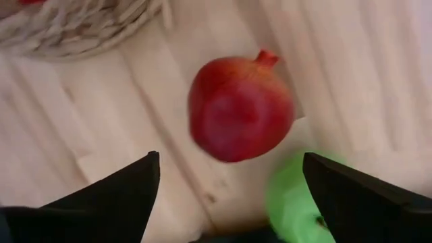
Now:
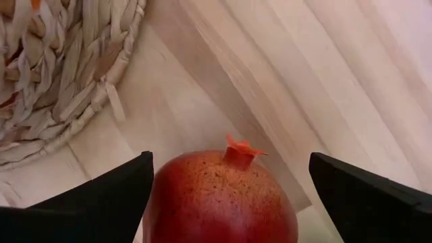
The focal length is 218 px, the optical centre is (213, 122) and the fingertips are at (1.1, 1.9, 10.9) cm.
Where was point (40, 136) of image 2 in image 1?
[99, 33]
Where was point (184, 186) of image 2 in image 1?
[229, 70]
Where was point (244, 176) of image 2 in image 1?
[268, 71]
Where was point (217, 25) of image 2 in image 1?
out of view
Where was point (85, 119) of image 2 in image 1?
[139, 24]
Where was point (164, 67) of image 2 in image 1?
out of view
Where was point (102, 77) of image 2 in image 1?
out of view
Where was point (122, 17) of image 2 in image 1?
out of view
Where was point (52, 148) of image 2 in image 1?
[107, 46]
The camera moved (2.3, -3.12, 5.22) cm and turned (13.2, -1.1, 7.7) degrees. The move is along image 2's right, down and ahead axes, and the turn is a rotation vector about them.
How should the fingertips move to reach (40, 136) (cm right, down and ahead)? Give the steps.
In image 1: (99, 33)
Lens distortion: small
With the camera's turn undone = (99, 33) rotated by (-13.2, 1.1, -7.7) degrees = (103, 102)
Disparity in x = 103 - 40 = 63 px
Pixels from centre = 103 - 213 = -110 px
Depth = (focal length * move right - pixels from centre * move ahead) / disparity = (218 * 2.3 - (-110) * 5.22) / 63 = (501.4 - (-574.2)) / 63 = 1075.6 / 63 = 17.1 cm
Right of the camera = (x - centre x) * depth / focal length = (40 - 213) * 17.1 / 218 = -13.6 cm
Down from the camera = (y - centre y) * depth / focal length = (136 - 122) * 17.1 / 218 = 1.1 cm
From the fingertips = (right, down, depth) - fingertips = (-13.6, 1.1, 17.1) - (1.1, 1.9, 10.9) = (-14.7, -0.8, 6.2) cm
Is that point where the fingertips would close? no
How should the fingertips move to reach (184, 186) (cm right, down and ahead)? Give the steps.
In image 1: (229, 70)
Lens distortion: small
With the camera's turn undone = (229, 70) rotated by (-13.2, 1.1, -7.7) degrees = (229, 119)
Disparity in y = 119 - 186 = -67 px
Pixels from centre = 119 - 122 = -3 px
Depth = (focal length * move down - pixels from centre * move ahead) / disparity = (218 * (-3.12) - (-3) * 5.22) / (-67) = (-680.16 - (-15.66)) / (-67) = -664.5 / (-67) = 9.9 cm
Right of the camera = (x - centre x) * depth / focal length = (184 - 213) * 9.9 / 218 = -1.3 cm
Down from the camera = (y - centre y) * depth / focal length = (186 - 122) * 9.9 / 218 = 2.9 cm
From the fingertips = (right, down, depth) - fingertips = (-1.3, 2.9, 9.9) - (1.1, 1.9, 10.9) = (-2.4, 1.0, -1.0) cm
Is that point where the fingertips would close? maybe
